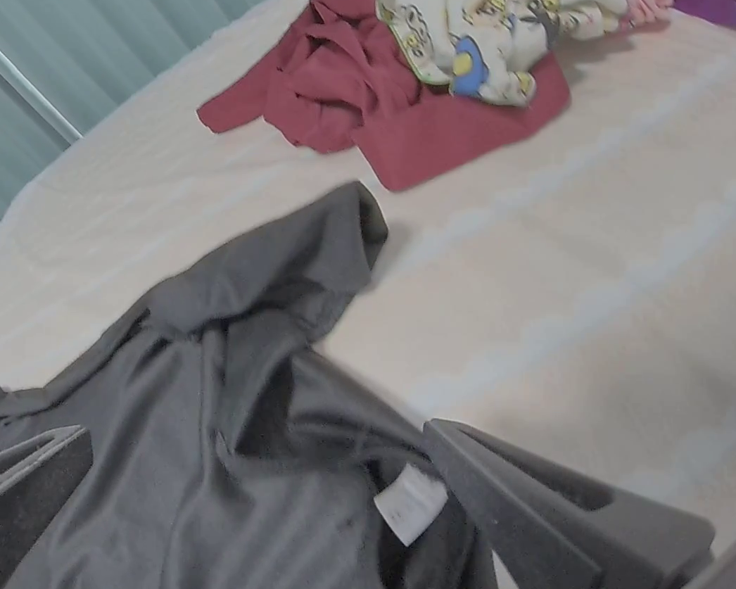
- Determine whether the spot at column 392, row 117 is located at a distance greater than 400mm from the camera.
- No.
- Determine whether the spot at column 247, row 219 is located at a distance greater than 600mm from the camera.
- No.
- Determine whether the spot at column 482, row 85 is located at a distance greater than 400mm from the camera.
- No.
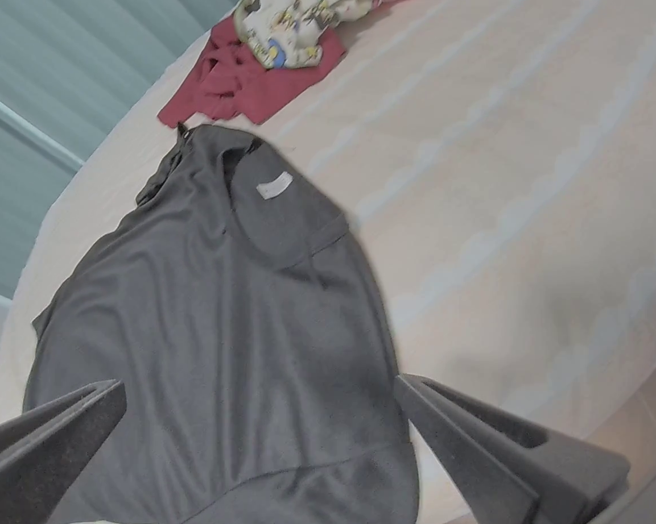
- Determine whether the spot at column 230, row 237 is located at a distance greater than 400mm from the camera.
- No.
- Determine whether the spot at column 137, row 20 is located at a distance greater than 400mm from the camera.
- Yes.
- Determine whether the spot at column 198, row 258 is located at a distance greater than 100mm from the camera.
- Yes.
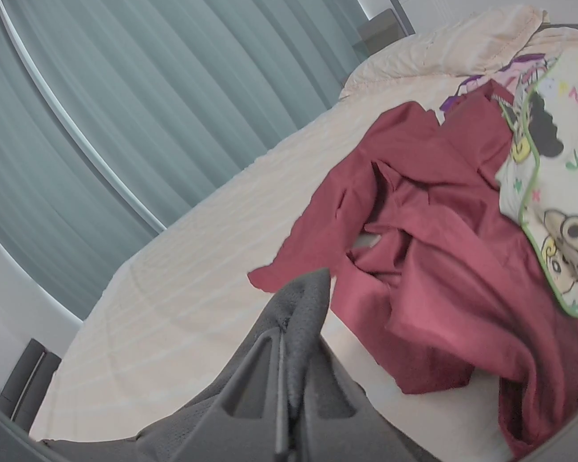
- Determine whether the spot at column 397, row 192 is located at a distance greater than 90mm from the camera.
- Yes.
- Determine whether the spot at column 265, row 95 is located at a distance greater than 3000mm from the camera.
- No.
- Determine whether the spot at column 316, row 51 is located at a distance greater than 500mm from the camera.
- Yes.
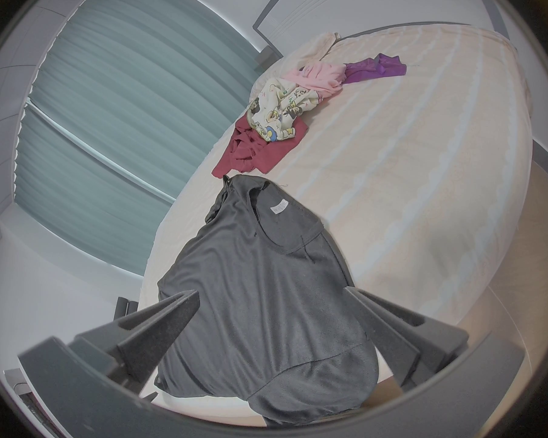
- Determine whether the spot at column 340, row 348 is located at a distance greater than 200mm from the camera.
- No.
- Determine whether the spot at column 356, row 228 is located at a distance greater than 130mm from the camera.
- Yes.
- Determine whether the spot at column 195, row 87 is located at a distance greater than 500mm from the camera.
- Yes.
